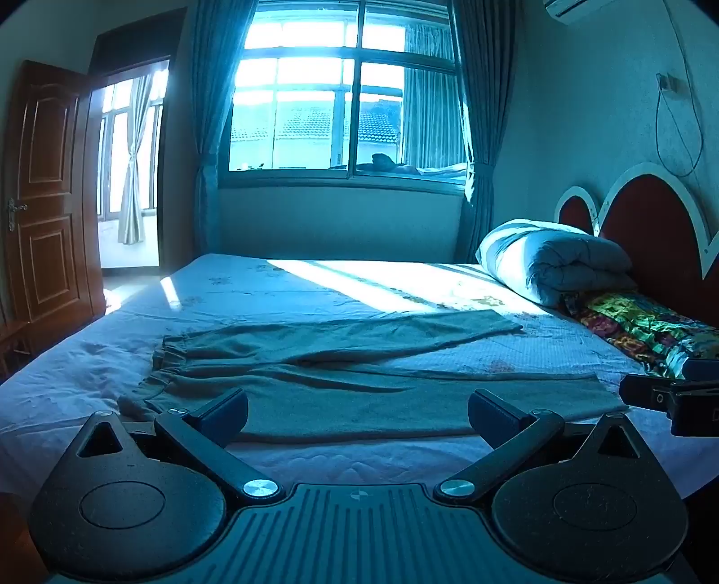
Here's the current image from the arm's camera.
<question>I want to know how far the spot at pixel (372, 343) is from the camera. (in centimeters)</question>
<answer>It's roughly 71.9 centimeters from the lens.</answer>
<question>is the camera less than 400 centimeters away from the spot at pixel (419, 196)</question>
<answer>Yes.</answer>
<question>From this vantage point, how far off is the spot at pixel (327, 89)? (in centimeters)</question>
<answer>Looks like 186.7 centimeters.</answer>
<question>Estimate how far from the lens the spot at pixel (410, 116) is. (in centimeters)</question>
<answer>The spot at pixel (410, 116) sits about 206.8 centimeters away.</answer>
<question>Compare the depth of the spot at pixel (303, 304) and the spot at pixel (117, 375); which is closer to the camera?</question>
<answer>The spot at pixel (117, 375), I think.</answer>
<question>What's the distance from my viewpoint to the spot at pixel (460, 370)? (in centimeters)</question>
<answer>I'd say 62.5 centimeters.</answer>
